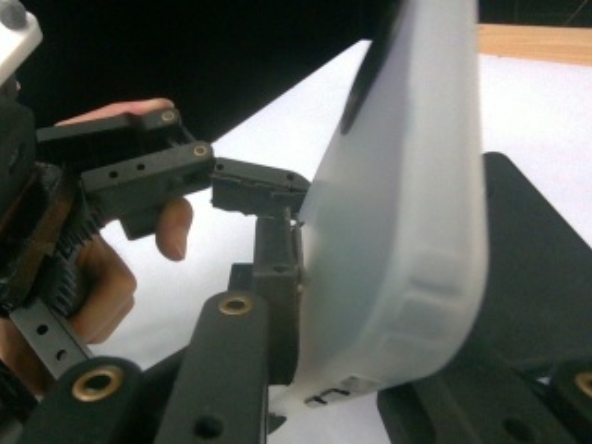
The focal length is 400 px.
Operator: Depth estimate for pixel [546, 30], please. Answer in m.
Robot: 0.455 m
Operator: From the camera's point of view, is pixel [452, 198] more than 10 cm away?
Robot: no
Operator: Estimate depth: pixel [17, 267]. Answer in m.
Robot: 0.113 m
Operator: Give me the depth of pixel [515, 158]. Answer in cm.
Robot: 31.2 cm
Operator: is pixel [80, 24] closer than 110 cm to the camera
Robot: yes
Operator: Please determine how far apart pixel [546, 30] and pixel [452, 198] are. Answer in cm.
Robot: 51.6 cm
